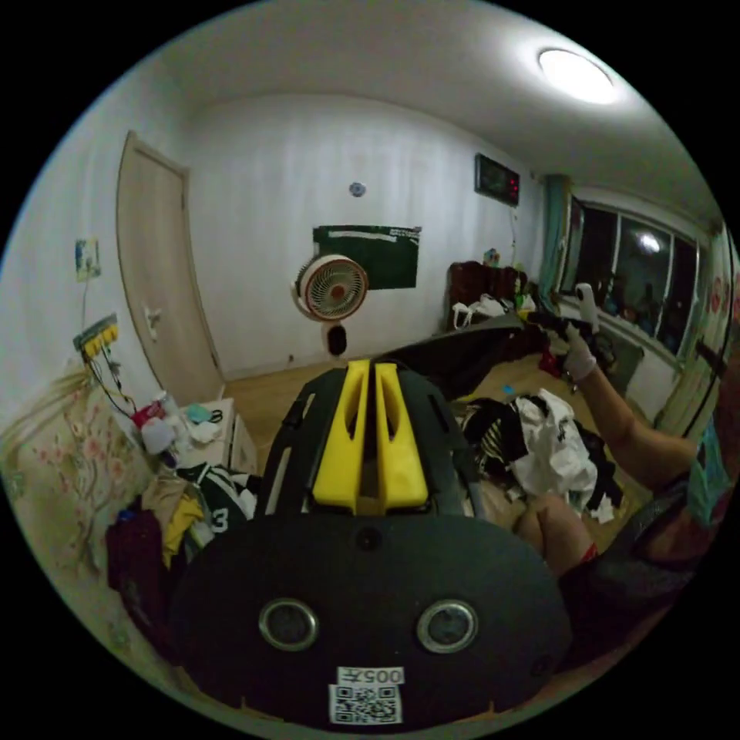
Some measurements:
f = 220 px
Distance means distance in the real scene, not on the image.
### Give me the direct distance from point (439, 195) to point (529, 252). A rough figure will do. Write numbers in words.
Two hundred eighty-eight centimetres

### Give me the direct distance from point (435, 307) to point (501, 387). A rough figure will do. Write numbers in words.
One hundred eighty-six centimetres

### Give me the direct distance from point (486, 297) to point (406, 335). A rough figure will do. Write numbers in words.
One hundred sixty-two centimetres

